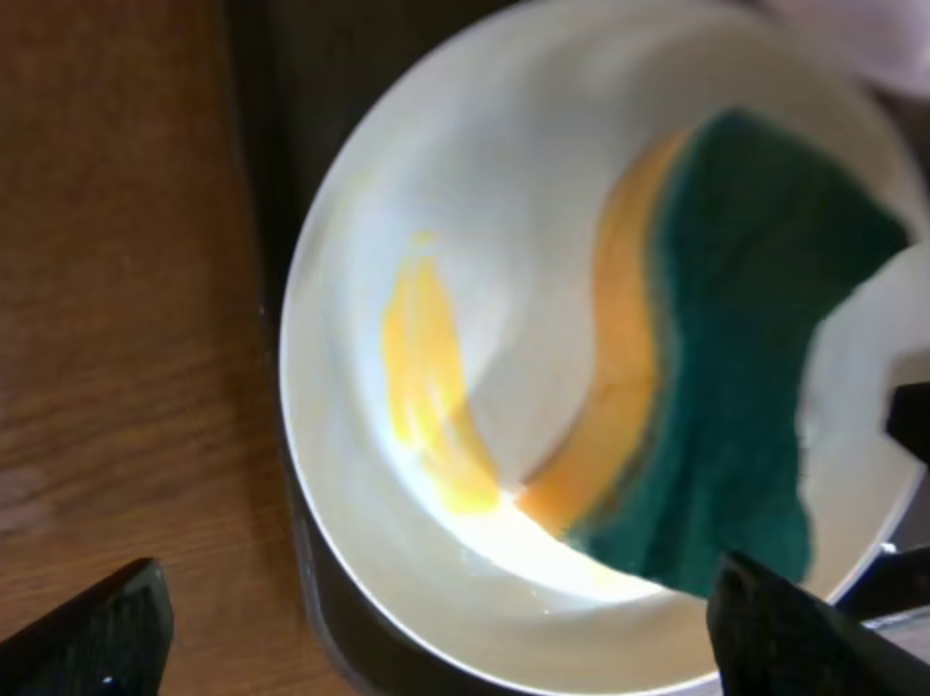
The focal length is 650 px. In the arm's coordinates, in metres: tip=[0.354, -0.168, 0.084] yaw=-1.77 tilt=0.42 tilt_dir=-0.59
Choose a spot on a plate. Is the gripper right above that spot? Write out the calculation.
Plate: at (489, 153)
Going straight down, the gripper lands at: (386, 464)
Gap right in the image ≈ 0.028 m
Gap up in the image ≈ 0.085 m
Image right, in the arm's axes = (cos(yaw), sin(yaw)) = (cos(-1.77), sin(-1.77)) = (-0.198, -0.980)
Image up, in the arm's axes = (-sin(yaw), cos(yaw)) = (0.980, -0.198)
Move = gap right × image right + gap up × image up = 0.028 × (-0.198, -0.980) + 0.085 × (0.980, -0.198) = (0.078, -0.044) m
Goal = tip + move = (0.354, -0.168) + (0.078, -0.044) = (0.432, -0.212) m
Distance to move = √(0.078² + (-0.044)²) = 0.090 m
Lined up (within 0.02 m)? 0.090 ≥ 0.02, so no
